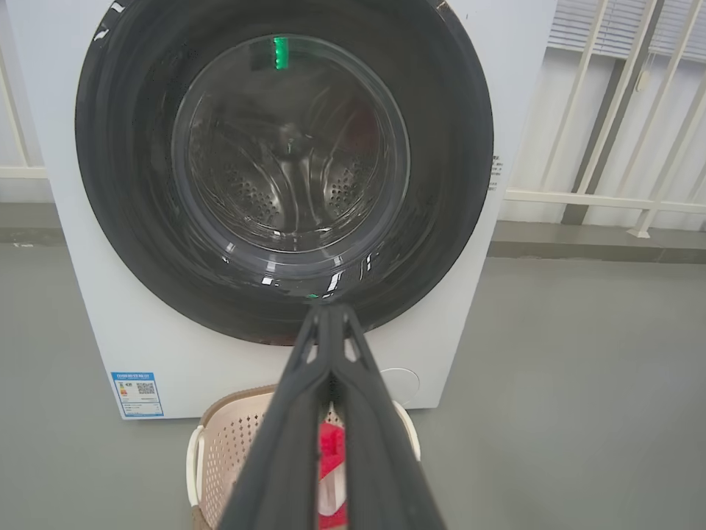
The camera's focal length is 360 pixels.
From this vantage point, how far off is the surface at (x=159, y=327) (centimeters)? 51cm.
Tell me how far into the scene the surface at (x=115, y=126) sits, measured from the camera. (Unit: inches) 14in.
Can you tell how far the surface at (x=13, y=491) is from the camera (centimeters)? 48cm.
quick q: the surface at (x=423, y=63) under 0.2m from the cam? No.
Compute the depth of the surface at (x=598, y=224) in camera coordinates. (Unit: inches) 66in.
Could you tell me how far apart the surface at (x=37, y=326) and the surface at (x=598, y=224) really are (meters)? 2.08m.
